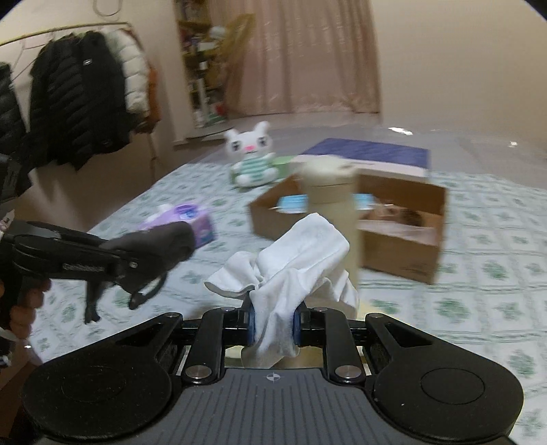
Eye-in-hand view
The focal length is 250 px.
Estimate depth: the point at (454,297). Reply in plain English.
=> Close to 11 inches.
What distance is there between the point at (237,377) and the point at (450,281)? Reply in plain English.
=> Around 15 inches, point to point.
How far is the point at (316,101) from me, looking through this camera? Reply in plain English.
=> Looks like 77 inches.
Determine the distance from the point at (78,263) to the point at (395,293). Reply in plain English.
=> It's about 14 inches.
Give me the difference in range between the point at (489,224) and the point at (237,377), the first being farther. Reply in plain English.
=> About 13 inches.
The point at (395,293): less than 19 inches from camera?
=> Yes
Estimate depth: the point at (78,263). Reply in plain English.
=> 5 inches or so.
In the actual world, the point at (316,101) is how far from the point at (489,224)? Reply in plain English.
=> 76 inches or so.
